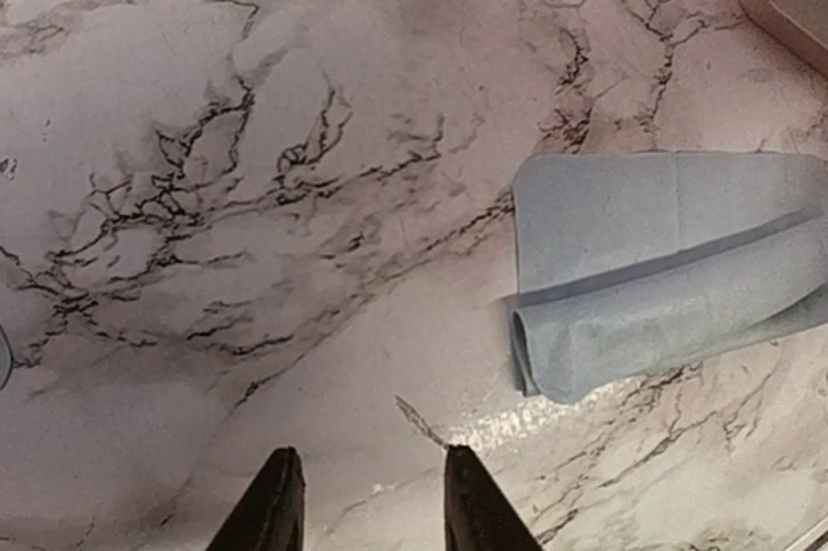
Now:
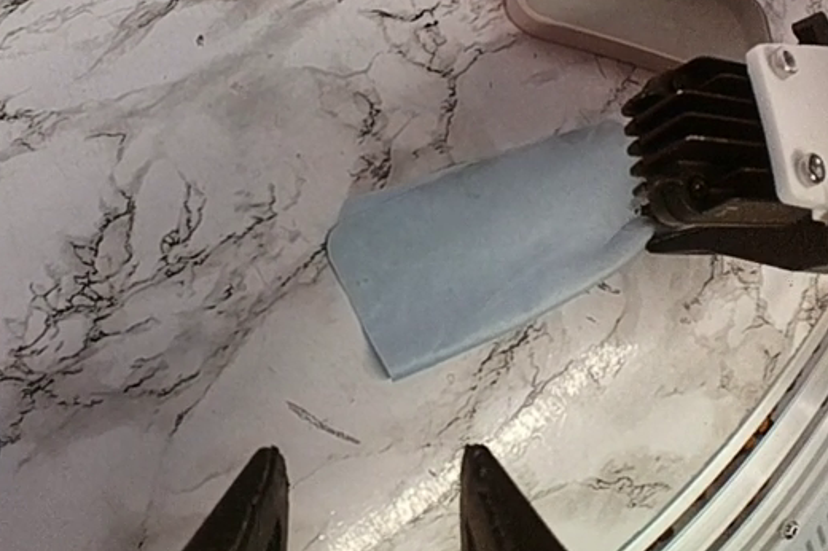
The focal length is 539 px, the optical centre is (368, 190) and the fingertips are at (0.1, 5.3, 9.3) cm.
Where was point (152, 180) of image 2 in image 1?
[283, 73]
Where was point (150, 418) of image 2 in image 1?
[215, 378]
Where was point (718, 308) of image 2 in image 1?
out of view
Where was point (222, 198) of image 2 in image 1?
[373, 117]
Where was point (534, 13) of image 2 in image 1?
out of view
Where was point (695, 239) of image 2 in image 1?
out of view
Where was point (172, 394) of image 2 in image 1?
[251, 355]
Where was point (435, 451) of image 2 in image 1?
[547, 486]
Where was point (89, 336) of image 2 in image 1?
[157, 258]
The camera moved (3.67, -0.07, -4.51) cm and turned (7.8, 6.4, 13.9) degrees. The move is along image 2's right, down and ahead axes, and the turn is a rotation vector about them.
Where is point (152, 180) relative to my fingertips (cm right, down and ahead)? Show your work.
Same point in image 1: (283, 73)
Lens distortion: too large to triangulate
Depth by eye ≈ 19.5 cm
Right of the camera ≈ -8.3 cm
Down from the camera ≈ -0.4 cm
Offset = (right, down, depth) - fingertips = (-8.3, -0.4, 19.5) - (0.1, 5.3, 9.3) = (-8.4, -5.7, 10.2) cm
Is that point where the fingertips would close? no
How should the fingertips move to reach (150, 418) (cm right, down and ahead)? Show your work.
Same point in image 1: (215, 378)
Lens distortion: too large to triangulate
Depth by eye ≈ 17.2 cm
Right of the camera ≈ -7.9 cm
Down from the camera ≈ 8.2 cm
Offset = (right, down, depth) - fingertips = (-7.9, 8.2, 17.2) - (0.1, 5.3, 9.3) = (-8.0, 2.9, 7.9) cm
Is that point where the fingertips would close? no
